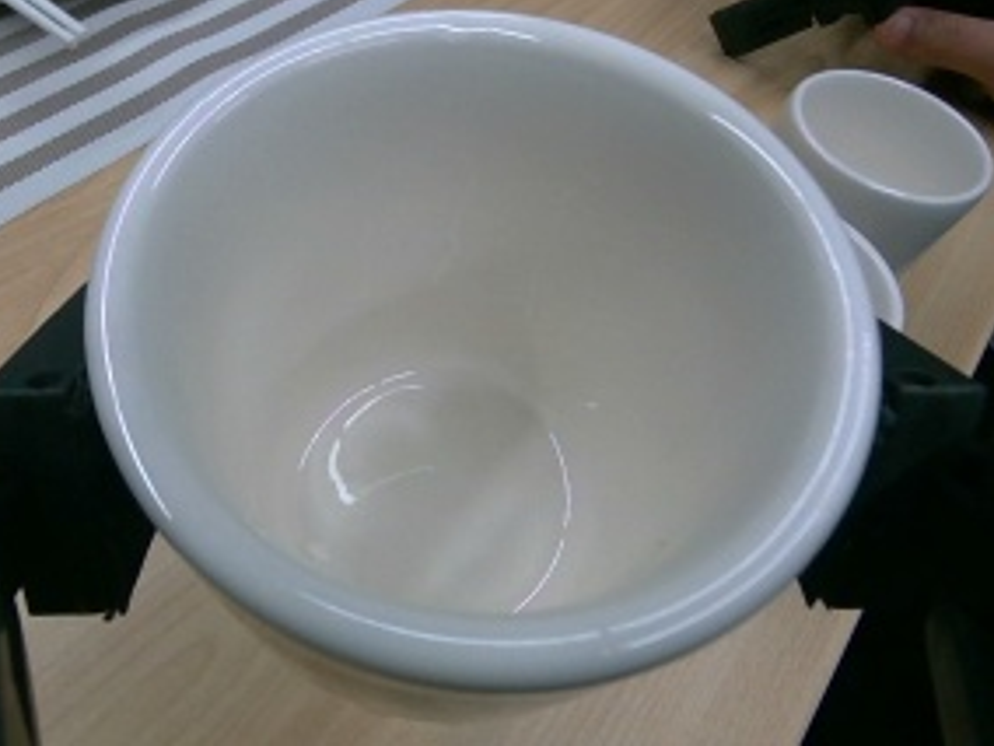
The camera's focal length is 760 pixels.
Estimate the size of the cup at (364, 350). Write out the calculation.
Physical span ≈ 7.9 cm
Edge pixels: (85, 350), (876, 350)
Span in the image = 876 - 85 = 791 px
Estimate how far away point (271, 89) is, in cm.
9.3
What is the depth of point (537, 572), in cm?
11.4
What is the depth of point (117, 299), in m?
0.08
